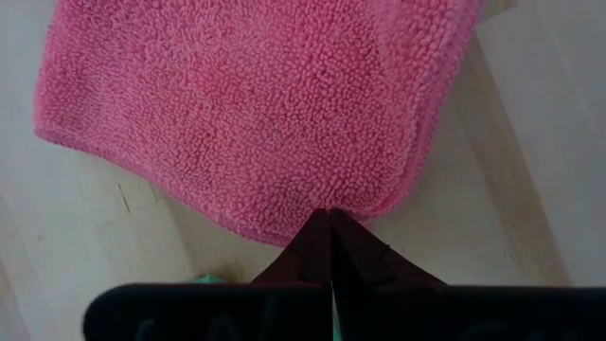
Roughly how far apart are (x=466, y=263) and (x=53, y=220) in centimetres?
19.1

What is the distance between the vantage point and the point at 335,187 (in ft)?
0.362

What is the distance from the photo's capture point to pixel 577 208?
0.101 m

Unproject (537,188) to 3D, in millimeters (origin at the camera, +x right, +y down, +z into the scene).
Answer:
(79, 5, 103)

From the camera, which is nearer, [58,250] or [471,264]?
[471,264]

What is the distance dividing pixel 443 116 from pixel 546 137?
0.110 ft

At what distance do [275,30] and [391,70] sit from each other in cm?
4.4

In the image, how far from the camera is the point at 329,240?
0.080 meters

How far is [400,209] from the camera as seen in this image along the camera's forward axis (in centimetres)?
11.4

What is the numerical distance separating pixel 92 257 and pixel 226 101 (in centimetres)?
10.7

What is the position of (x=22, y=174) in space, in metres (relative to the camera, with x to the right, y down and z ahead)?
(-0.145, 0.001, 0.155)

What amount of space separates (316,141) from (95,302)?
0.085 metres

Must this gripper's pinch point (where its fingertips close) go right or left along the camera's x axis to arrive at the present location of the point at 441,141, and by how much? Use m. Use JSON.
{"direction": "right", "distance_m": 0.038}

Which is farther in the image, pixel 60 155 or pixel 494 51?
pixel 60 155

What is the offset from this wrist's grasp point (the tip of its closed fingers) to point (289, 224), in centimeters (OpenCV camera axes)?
(-1.6, 0.0, 0.6)

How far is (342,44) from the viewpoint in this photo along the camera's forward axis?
4.20 inches

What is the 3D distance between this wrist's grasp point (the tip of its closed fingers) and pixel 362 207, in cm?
1.2

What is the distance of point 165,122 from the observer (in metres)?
0.123

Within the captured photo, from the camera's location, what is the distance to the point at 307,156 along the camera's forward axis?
112mm

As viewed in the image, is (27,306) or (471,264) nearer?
(471,264)

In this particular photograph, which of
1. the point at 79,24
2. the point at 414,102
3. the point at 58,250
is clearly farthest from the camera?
the point at 58,250

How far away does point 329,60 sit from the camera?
0.108 metres

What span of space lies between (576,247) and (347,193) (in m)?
0.079

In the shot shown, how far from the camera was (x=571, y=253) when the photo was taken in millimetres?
103

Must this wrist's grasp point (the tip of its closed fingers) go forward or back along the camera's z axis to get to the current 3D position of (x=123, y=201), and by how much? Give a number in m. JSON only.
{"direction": "forward", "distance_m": 0.033}

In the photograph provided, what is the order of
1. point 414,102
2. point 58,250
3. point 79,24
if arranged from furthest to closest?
point 58,250 → point 79,24 → point 414,102

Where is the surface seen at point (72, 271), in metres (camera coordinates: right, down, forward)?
(-0.118, 0.050, 0.154)
